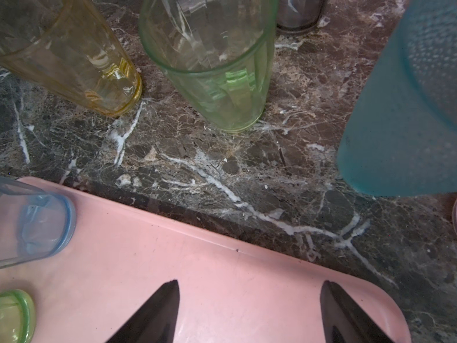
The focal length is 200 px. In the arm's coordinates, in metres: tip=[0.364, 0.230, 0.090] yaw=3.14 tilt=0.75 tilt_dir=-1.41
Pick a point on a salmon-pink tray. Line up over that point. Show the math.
Salmon-pink tray: at (249, 305)
Going straight down, the gripper lands at: (259, 270)
Gap right in the picture ≈ -0.009 m
Gap up in the picture ≈ -0.025 m
Picture right, in the arm's axes = (cos(yaw), sin(yaw)) = (cos(3.14), sin(3.14)) = (-1.000, 0.002)
Picture up, in the arm's axes = (-sin(yaw), cos(yaw)) = (-0.002, -1.000)
Move = gap right × picture right + gap up × picture up = -0.009 × (-1.000, 0.002) + (-0.025) × (-0.002, -1.000) = (0.009, 0.025) m
Goal = tip + move = (0.364, 0.230) + (0.009, 0.025) = (0.373, 0.255) m
Distance to move = √(0.009² + 0.025²) = 0.027 m
Lined up to begin with (within 0.02 m)? 0.027 ≥ 0.02, so no
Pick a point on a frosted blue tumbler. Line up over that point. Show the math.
Frosted blue tumbler: at (22, 219)
Going straight down, the gripper lands at: (259, 270)
Gap right in the picture ≈ -0.179 m
Gap up in the picture ≈ 0.039 m
Picture right, in the arm's axes = (cos(yaw), sin(yaw)) = (cos(3.14), sin(3.14)) = (-1.000, 0.002)
Picture up, in the arm's axes = (-sin(yaw), cos(yaw)) = (-0.002, -1.000)
Move = gap right × picture right + gap up × picture up = -0.179 × (-1.000, 0.002) + 0.039 × (-0.002, -1.000) = (0.179, -0.039) m
Goal = tip + move = (0.364, 0.230) + (0.179, -0.039) = (0.543, 0.191) m
Distance to move = √(0.179² + (-0.039)²) = 0.183 m
Lined up to begin with (within 0.02 m)? 0.183 ≥ 0.02, so no
